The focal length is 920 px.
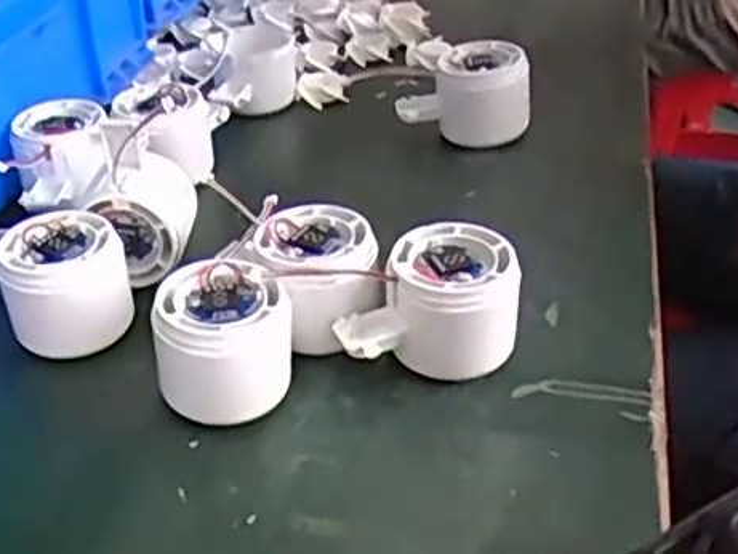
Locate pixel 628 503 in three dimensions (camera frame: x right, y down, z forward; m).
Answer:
(0.101, 0.088, 0.364)

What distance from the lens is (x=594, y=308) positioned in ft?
1.550

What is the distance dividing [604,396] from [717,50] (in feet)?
3.763

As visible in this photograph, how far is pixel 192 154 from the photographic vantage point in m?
0.542

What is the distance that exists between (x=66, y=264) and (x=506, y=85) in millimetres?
293

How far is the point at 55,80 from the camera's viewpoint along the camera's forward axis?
583 millimetres

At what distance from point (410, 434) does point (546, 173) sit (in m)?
0.251

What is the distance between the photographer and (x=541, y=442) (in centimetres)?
38.3

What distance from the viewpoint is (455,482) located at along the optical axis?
0.368 m

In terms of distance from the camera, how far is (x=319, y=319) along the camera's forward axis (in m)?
0.416

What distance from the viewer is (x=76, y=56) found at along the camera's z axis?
0.605m

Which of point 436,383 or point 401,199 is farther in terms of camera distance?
point 401,199

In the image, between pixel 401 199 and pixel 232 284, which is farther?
pixel 401 199

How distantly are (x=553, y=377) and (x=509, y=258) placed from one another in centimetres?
5.8

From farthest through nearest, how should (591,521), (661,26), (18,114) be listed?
(661,26) → (18,114) → (591,521)

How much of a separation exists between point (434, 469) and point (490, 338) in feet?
0.210

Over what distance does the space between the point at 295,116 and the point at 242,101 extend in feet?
0.176

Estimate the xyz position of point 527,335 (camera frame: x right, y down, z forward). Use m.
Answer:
(0.076, 0.028, 0.445)

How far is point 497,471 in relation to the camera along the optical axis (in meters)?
0.372

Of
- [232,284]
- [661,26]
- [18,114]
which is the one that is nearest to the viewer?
[232,284]

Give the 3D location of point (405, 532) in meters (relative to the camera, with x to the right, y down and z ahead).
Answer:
(0.014, 0.098, 0.352)

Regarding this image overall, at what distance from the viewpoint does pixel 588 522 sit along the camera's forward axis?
1.172ft
